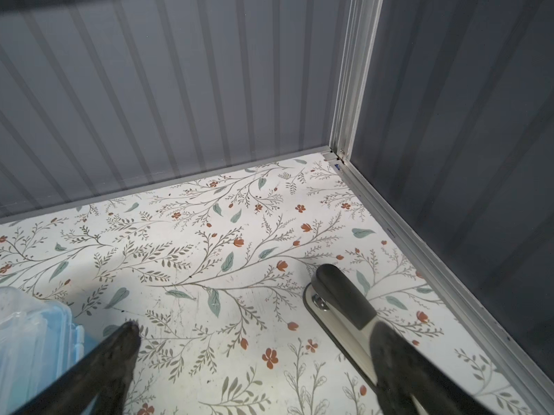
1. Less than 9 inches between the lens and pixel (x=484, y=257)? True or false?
false
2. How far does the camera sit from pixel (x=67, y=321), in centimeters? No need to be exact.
19
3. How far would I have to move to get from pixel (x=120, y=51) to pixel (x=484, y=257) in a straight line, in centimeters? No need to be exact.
57
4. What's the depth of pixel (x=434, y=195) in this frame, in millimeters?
364
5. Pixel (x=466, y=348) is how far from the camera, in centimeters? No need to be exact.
26
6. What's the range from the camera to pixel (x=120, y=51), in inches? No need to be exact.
13
